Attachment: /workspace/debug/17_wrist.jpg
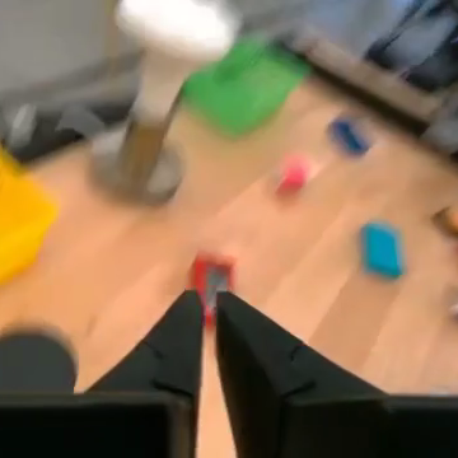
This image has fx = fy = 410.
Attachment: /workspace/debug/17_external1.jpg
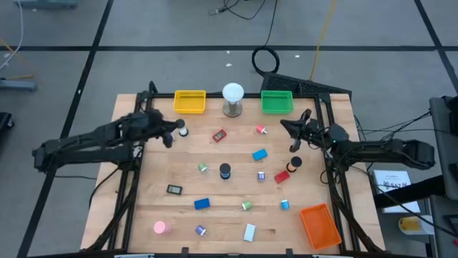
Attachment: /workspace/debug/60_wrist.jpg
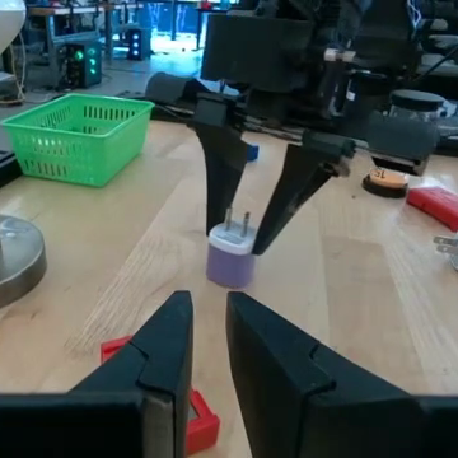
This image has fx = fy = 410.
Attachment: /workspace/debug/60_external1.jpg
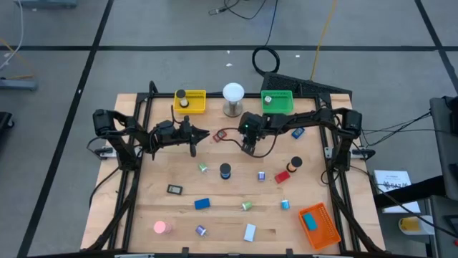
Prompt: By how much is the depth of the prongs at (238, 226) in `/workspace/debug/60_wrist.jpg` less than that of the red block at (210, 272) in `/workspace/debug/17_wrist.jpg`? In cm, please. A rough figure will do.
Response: 8

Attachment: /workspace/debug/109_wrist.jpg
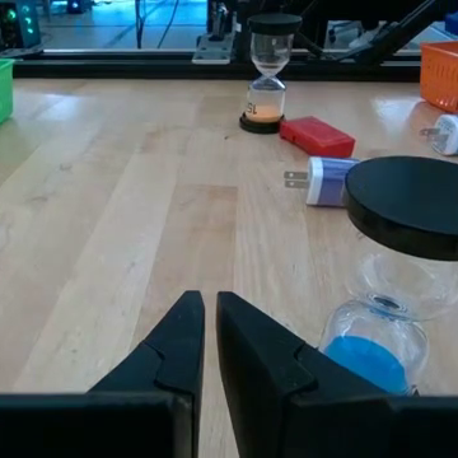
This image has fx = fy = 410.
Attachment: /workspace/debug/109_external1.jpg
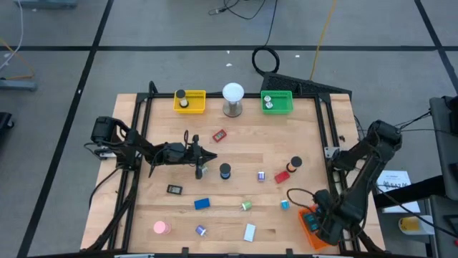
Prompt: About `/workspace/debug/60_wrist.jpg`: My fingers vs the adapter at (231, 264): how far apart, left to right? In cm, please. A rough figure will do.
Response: right: 3

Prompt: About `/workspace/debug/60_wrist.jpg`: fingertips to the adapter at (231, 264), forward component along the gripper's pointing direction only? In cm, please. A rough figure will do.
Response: 15

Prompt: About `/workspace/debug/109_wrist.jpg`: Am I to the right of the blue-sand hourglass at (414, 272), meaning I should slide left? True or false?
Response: False.

